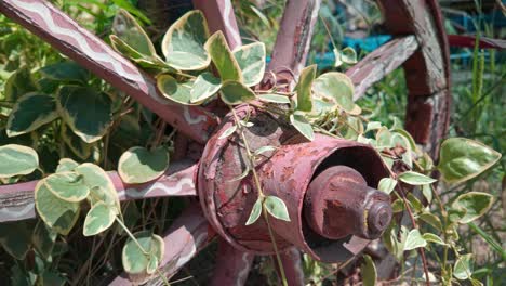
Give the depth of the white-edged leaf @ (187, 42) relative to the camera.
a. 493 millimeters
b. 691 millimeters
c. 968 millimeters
c.
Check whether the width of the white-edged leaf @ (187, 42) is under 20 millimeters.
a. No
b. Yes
a.
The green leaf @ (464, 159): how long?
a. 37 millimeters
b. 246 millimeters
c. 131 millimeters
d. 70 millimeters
d.
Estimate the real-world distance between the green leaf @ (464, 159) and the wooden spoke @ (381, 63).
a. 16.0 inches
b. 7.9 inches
b.
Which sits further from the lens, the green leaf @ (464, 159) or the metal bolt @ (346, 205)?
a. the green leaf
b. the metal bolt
a.
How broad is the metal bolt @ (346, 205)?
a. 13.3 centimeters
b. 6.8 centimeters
b.
